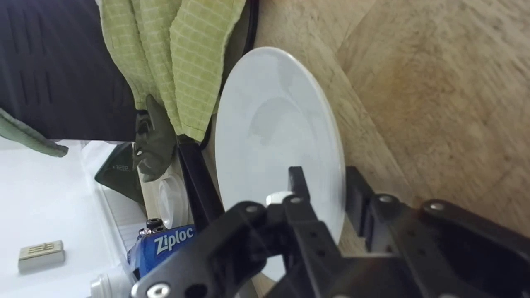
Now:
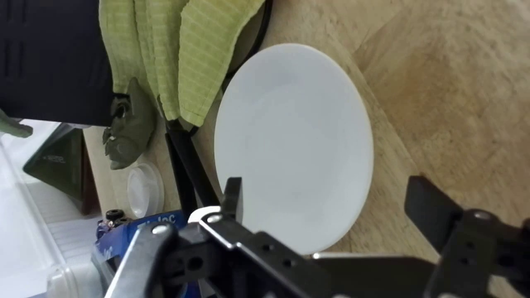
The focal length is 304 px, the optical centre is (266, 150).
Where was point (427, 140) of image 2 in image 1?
[423, 155]
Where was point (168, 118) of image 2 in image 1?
[177, 133]
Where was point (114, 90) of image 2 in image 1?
[136, 107]
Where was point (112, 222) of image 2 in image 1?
[150, 231]
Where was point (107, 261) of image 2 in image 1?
[133, 272]
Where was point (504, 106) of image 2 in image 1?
[517, 109]
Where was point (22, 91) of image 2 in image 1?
[54, 116]
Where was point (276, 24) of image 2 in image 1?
[263, 26]
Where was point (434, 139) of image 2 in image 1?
[430, 154]
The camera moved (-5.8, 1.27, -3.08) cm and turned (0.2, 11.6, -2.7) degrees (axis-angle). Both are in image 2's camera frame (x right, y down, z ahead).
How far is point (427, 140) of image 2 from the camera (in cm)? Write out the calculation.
In image 1: (423, 155)
Lens distortion: small
Without the rotation = (423, 155) rotated by (-0.2, -11.6, 2.7) degrees = (351, 161)
Parallax in x = 351 − 427 = -76 px
Pixels from centre = 351 − 266 = 85 px
Depth = (focal length × move right − pixels from centre × move ahead) ÷ parallax = (304 × (-5.8) − 85 × (-3.08)) ÷ (-76) = (-1763.2 − (-261.8)) ÷ (-76) = -1501.4 ÷ (-76) = 19.8 cm
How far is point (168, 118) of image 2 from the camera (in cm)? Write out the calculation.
In image 1: (177, 133)
Lens distortion: small
Without the rotation = (177, 133) rotated by (-0.2, -11.6, 2.7) degrees = (106, 127)
Parallax in x = 106 − 168 = -62 px
Pixels from centre = 106 − 266 = -160 px
Depth = (focal length × move right − pixels from centre × move ahead) ÷ parallax = (304 × (-5.8) − (-160) × (-3.08)) ÷ (-62) = (-1763.2 − 492.8) ÷ (-62) = -2256 ÷ (-62) = 36.4 cm
